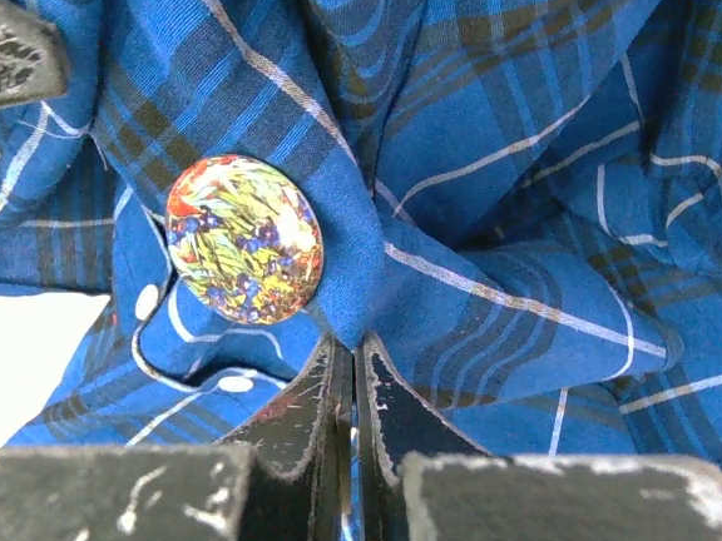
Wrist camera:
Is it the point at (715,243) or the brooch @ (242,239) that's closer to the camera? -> The brooch @ (242,239)
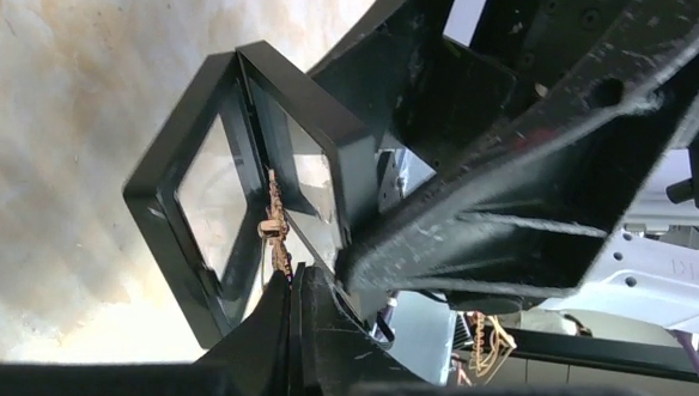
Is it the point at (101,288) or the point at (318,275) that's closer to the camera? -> The point at (318,275)
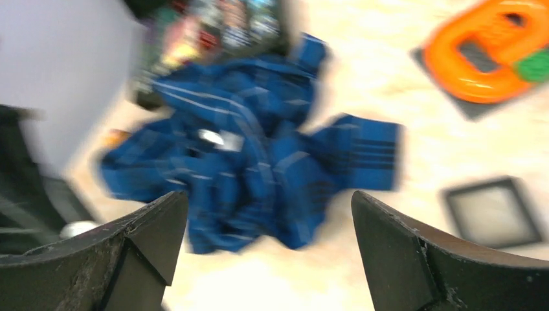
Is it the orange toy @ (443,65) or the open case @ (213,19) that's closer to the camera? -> The orange toy
